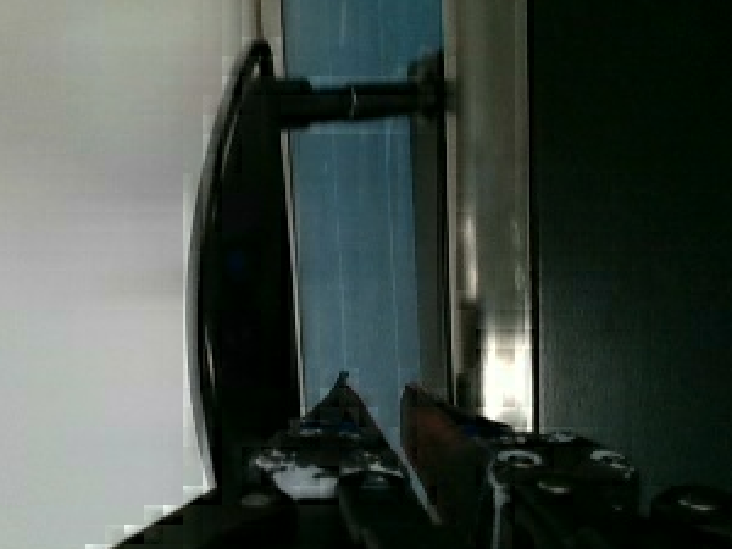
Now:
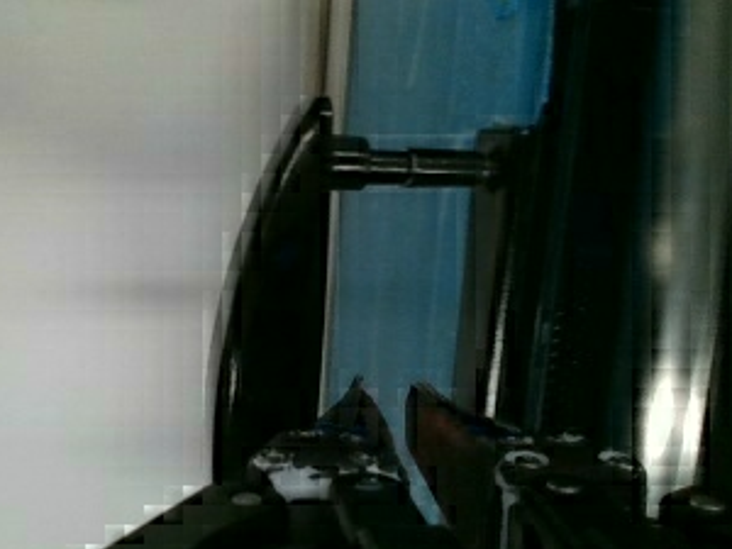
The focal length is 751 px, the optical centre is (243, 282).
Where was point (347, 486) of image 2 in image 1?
on the gripper
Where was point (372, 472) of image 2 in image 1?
on the gripper
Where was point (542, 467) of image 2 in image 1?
on the gripper
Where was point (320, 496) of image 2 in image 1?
on the gripper
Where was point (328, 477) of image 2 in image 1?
on the gripper
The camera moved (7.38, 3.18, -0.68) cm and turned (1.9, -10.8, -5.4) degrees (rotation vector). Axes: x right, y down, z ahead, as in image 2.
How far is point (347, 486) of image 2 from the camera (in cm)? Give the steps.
Match in image 1: it moves with the camera, so can't triangulate
Depth by eye ≈ 11.0 cm
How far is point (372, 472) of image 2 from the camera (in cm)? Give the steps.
Match in image 1: it moves with the camera, so can't triangulate
Depth by eye ≈ 11.8 cm
